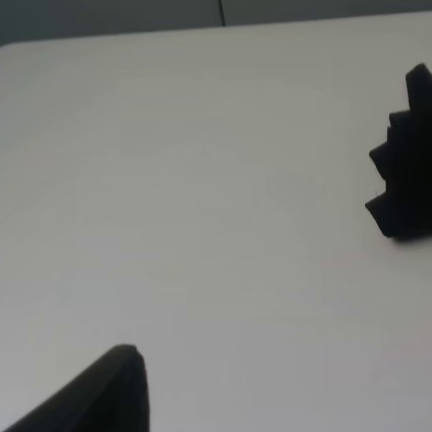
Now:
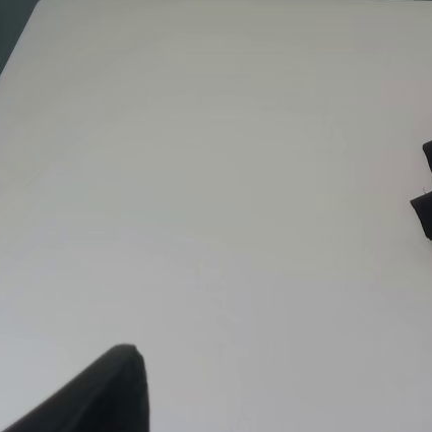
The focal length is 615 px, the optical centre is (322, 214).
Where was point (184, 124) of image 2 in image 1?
[143, 158]
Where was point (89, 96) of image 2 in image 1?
[48, 142]
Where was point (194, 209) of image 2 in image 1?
[163, 238]
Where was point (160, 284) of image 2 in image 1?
[138, 312]
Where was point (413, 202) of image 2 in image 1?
[367, 205]
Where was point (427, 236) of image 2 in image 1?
[384, 234]
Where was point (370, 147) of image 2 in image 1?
[322, 159]
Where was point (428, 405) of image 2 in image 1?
[402, 389]
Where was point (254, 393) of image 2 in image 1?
[241, 402]
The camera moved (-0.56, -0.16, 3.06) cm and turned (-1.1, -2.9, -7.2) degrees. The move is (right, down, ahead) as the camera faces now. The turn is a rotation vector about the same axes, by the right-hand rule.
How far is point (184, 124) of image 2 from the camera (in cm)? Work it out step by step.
Same point in image 1: (143, 158)
Lens distortion: small
Without the rotation = (143, 158) rotated by (1.1, 2.9, 7.2) degrees = (185, 127)
Parallax in y = 127 − 124 = 3 px, too small to triangulate
Depth by eye ≈ 53.3 cm
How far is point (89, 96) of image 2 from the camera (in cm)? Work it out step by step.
Same point in image 1: (48, 142)
Lens distortion: small
Without the rotation = (48, 142) rotated by (1.1, 2.9, 7.2) degrees = (95, 100)
Parallax in x = 95 − 89 = 6 px, too small to triangulate
Depth by eye ≈ 54.7 cm
